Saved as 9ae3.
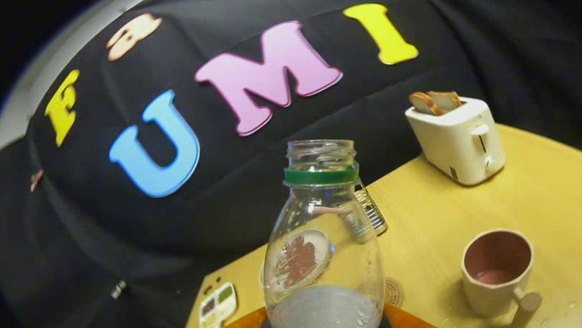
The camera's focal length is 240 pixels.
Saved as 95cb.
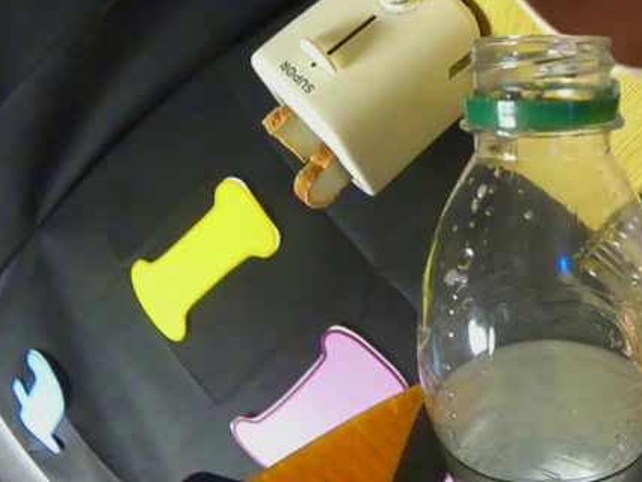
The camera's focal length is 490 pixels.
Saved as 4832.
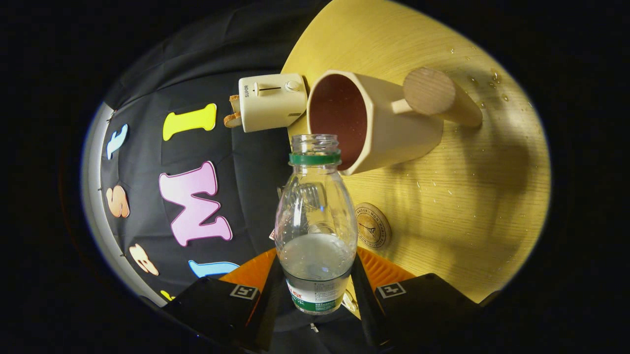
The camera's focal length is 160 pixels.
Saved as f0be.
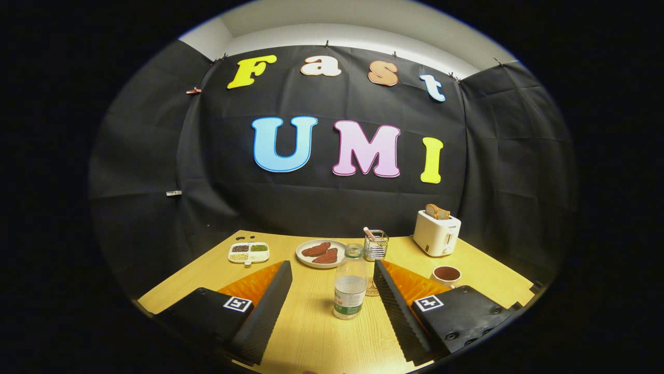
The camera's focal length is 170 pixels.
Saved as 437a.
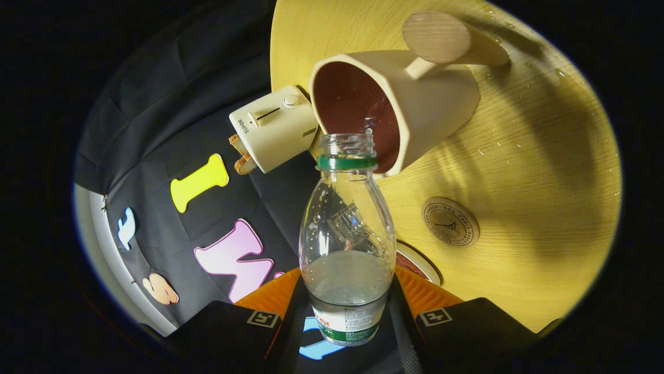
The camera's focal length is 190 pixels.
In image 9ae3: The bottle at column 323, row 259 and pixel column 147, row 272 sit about 40 in from each other.
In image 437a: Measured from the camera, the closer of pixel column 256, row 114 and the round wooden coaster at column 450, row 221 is the round wooden coaster at column 450, row 221.
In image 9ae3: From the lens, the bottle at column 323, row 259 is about 3 in away.
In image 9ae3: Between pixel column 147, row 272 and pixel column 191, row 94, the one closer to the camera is pixel column 191, row 94.
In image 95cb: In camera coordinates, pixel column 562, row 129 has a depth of 3 in.
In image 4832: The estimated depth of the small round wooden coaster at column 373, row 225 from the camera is 10 in.
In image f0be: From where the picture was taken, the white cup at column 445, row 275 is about 12 in away.
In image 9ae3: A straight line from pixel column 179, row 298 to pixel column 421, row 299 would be 39 in long.
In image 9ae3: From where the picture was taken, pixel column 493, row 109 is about 27 in away.
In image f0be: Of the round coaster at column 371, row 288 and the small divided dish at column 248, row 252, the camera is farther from the small divided dish.
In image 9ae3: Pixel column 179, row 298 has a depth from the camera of 31 in.
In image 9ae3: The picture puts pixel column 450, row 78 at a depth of 26 in.
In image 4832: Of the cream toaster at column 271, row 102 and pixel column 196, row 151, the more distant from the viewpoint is pixel column 196, row 151.
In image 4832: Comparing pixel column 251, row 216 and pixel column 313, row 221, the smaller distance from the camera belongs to pixel column 313, row 221.
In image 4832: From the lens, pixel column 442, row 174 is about 5 in away.
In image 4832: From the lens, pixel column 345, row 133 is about 5 in away.
